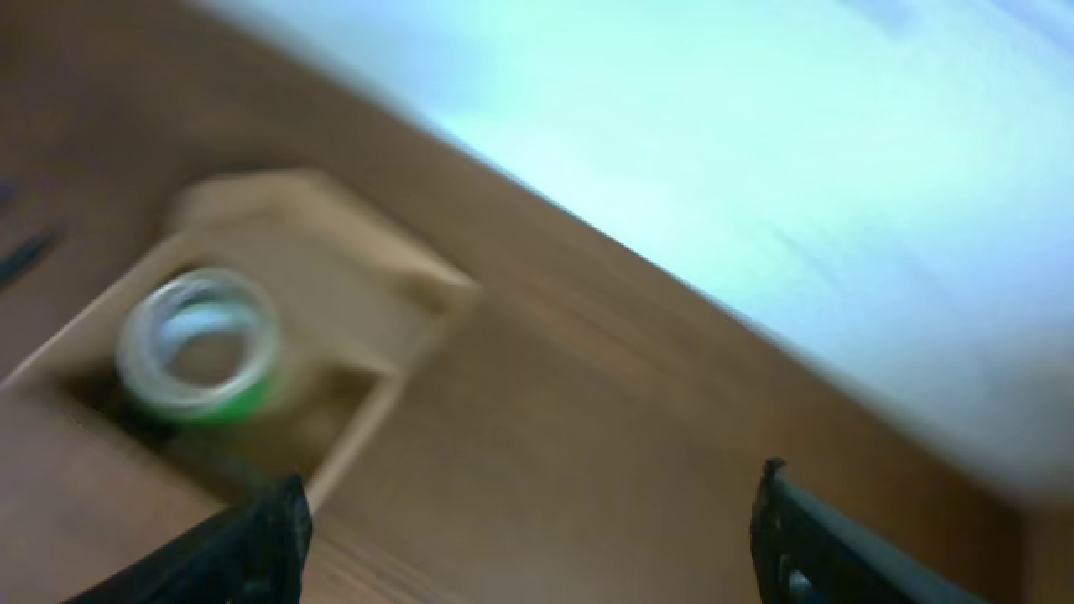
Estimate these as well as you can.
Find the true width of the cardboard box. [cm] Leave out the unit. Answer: 21.6
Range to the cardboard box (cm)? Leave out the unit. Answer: 50.5
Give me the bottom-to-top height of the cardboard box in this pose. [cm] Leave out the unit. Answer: 8.1
